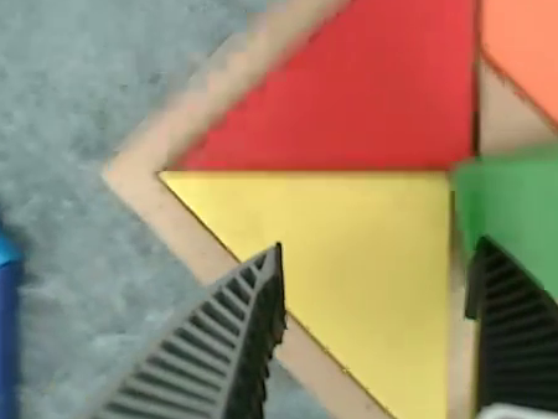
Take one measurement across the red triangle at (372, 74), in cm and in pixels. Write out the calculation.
Physical size ≈ 4.4 cm
Edges: (325, 24), (453, 161)
Size in pixels = √((453 − 325)² + (161 − 24)²) = 187 px
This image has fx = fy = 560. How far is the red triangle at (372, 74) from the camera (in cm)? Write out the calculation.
Depth = focal length × physical size / size in pixels = 560 × 4.4 / 187 = 13.2 cm
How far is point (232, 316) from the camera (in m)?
0.100
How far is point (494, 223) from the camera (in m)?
0.129
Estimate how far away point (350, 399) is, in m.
0.133
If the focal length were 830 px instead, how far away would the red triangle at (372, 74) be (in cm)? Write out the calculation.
Depth = focal length × physical size / size in pixels = 830 × 4.4 / 187 = 19.5 cm
